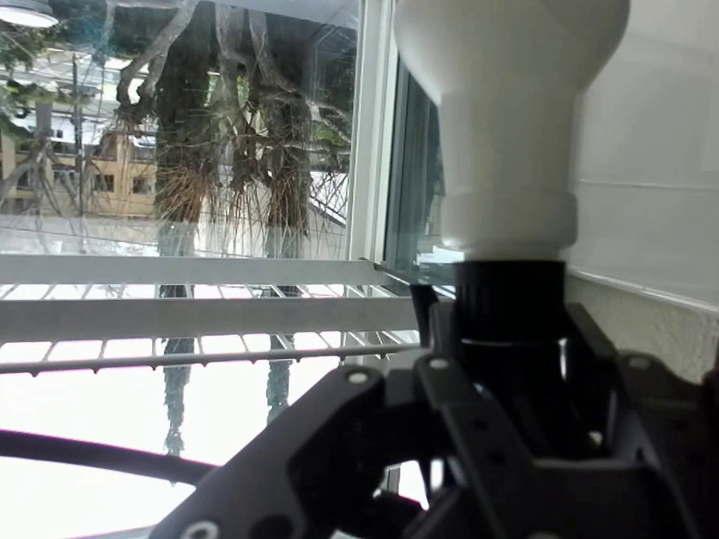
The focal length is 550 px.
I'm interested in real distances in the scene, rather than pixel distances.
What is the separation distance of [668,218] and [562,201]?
0.16 metres

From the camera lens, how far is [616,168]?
11.45 inches

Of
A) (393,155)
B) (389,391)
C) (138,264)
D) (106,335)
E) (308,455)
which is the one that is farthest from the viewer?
(393,155)

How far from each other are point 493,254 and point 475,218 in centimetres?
1.0

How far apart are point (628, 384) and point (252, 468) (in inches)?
2.91

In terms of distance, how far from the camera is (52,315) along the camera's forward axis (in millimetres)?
309

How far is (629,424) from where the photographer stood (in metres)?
0.10

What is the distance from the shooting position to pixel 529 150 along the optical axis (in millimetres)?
135

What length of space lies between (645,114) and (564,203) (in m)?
0.17

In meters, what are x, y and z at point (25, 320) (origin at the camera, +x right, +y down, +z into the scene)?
(-0.176, 0.027, 0.305)

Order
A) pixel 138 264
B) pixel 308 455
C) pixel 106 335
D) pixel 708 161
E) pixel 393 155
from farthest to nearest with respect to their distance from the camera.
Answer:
pixel 393 155 → pixel 138 264 → pixel 106 335 → pixel 708 161 → pixel 308 455

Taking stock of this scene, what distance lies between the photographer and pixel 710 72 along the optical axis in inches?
9.45

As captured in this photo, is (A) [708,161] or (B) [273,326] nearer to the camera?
(A) [708,161]

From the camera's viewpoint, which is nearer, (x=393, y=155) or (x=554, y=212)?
(x=554, y=212)

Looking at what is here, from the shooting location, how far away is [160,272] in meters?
0.46

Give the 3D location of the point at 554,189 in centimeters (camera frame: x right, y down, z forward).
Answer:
(5.0, -2.1, 13.8)

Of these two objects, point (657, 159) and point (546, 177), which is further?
point (657, 159)

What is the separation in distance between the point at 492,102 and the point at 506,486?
0.307ft

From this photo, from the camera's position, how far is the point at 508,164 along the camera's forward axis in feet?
0.45

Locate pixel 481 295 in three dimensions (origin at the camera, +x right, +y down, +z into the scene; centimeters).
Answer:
(3.2, 0.7, 14.0)

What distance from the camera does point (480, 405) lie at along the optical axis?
99 millimetres

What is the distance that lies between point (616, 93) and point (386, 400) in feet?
0.83

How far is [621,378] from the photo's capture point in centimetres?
11.1
